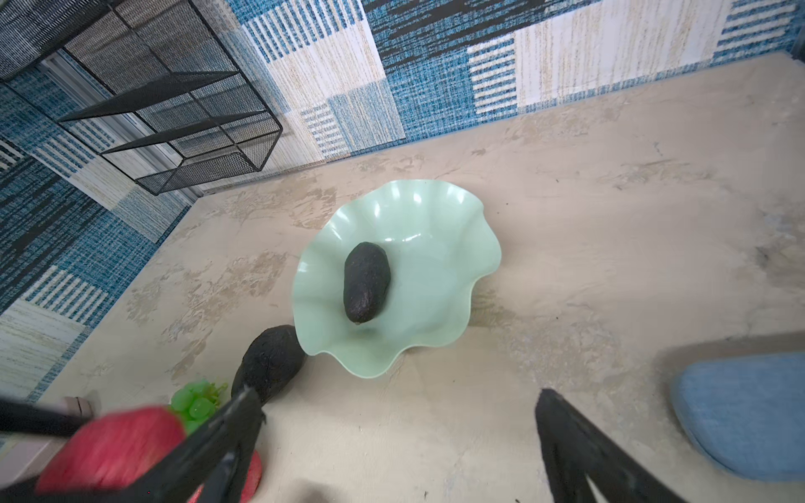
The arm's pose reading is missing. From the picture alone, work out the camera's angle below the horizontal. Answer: approximately 46 degrees
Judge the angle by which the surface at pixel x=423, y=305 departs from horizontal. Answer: approximately 7 degrees
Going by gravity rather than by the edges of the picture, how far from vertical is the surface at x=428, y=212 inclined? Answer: approximately 31 degrees
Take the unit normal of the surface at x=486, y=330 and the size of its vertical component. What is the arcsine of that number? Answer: approximately 90 degrees
